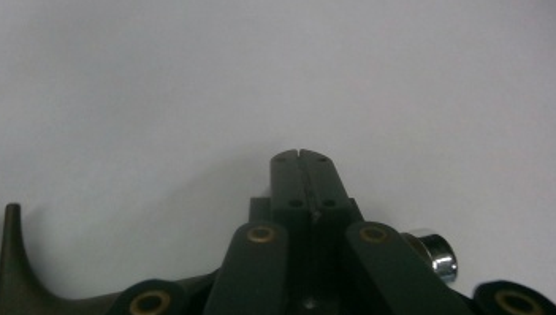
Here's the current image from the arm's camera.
[request] Tell me the distance from the camera to pixel 515,70.
[reply] approximately 185 mm
[request] Along the viewing direction, how far away is pixel 16,86?
[reply] approximately 101 mm
[request] Quick sanity check: pixel 523,116 more than 100 mm out from the camera? Write 1 for yes and 0 for no.
[reply] 1
[request] Let me know the depth of pixel 412,111.
[reply] approximately 149 mm
[request] Estimate the distance from the camera to pixel 442,98.
[reply] approximately 159 mm
[request] Taking 75 mm as the threshold, is pixel 258,114 beyond it from the camera? Write 1 for yes and 0 for no.
[reply] 1
[request] What is the depth value of pixel 179,121?
[reply] approximately 114 mm
[request] Report the point-to-point distance between pixel 16,86 and pixel 412,111.
[reply] approximately 146 mm
